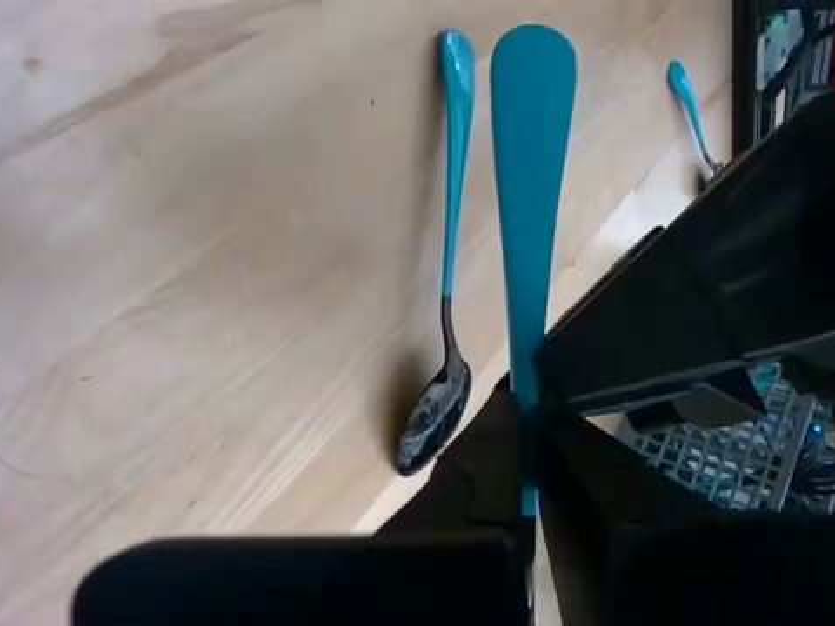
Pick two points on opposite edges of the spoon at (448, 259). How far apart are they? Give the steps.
Real size ≈ 18.7 cm
Endpoints: (428, 462), (471, 45)
Size in pixels = √((471 - 428)² + (462 - 45)²) = 419 px
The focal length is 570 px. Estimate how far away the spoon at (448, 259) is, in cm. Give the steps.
Depth = focal length × real size / size in pixels = 570 × 18.7 / 419 = 25.4 cm
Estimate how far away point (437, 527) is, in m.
0.057
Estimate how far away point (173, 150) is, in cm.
15.8
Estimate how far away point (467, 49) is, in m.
0.230
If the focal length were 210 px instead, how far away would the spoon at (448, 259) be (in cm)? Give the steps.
Depth = focal length × real size / size in pixels = 210 × 18.7 / 419 = 9.4 cm
